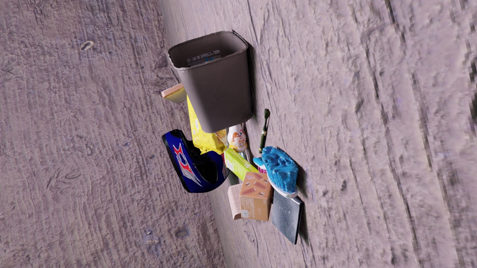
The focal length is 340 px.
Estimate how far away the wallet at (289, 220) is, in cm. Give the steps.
Edges: (298, 196), (289, 240)
Real size ≈ 10.9 cm
Size in pixels = √((298 − 289)² + (240 − 196)²) = 45 px
Distance from the camera = focal length × real size ÷ size in pixels = 340 × 10.9 ÷ 45 = 82.4 cm
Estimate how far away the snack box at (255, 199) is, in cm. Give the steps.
Edges: (255, 172), (255, 220)
Real size ≈ 13.2 cm
Size in pixels = 220 − 172 = 48 px
Distance from the camera = focal length × real size ÷ size in pixels = 340 × 13.2 ÷ 48 = 93.5 cm
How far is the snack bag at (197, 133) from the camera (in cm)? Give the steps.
Edges: (187, 96), (221, 154)
Real size ≈ 23.4 cm
Size in pixels = √((221 − 187)² + (154 − 96)²) = 67 px
Distance from the camera = focal length × real size ÷ size in pixels = 340 × 23.4 ÷ 67 = 118.7 cm
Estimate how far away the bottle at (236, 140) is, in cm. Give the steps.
Edges: (238, 124), (238, 152)
Real size ≈ 9.4 cm
Size in pixels = 152 − 124 = 28 px
Distance from the camera = focal length × real size ÷ size in pixels = 340 × 9.4 ÷ 28 = 114.1 cm
